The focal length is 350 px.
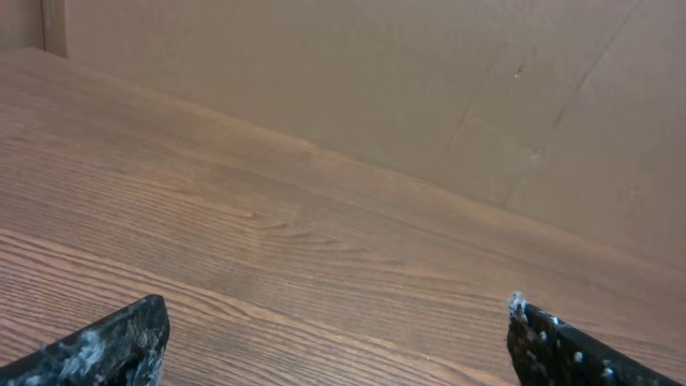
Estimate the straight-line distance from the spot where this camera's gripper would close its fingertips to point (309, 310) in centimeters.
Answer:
22.7

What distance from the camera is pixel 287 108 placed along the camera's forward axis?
60.1cm

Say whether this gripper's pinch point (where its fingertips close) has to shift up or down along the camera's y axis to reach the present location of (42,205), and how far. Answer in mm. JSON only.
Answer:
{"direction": "up", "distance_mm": 23}

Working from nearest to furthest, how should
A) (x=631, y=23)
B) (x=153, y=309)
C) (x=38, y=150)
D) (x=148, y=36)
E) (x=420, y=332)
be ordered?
(x=153, y=309) < (x=420, y=332) < (x=38, y=150) < (x=631, y=23) < (x=148, y=36)

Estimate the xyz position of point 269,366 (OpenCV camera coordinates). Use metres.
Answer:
(-0.055, 0.127, 0.255)

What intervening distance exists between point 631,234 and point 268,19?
0.758 m

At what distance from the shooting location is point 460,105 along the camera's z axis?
57.4cm

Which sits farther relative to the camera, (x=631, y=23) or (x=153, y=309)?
(x=631, y=23)

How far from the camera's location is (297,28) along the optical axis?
54.1 centimetres

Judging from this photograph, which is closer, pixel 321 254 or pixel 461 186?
pixel 321 254

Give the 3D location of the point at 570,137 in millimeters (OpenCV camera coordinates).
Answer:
(382, -94, 582)

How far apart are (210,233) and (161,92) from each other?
0.378 metres

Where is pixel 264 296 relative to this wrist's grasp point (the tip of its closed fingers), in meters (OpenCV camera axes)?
(-0.070, 0.057, 0.212)

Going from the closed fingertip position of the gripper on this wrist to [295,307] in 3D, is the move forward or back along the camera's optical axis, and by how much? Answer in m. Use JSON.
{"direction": "forward", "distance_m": 0.213}

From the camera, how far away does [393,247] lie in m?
0.431

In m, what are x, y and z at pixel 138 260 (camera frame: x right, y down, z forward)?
(-0.176, 0.057, 0.297)

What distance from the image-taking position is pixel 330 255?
38.2cm

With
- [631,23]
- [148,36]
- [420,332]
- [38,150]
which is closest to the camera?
[420,332]

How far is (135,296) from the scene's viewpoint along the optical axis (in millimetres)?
268

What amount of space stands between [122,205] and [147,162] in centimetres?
9.0

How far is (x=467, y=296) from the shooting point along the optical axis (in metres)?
0.395

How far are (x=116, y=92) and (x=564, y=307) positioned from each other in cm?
71.8

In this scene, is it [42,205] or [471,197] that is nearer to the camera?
[42,205]

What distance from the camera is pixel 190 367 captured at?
238 mm

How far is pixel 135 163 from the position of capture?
41.0 centimetres

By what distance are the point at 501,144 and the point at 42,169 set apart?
2.071 feet

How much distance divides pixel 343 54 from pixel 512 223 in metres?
0.405
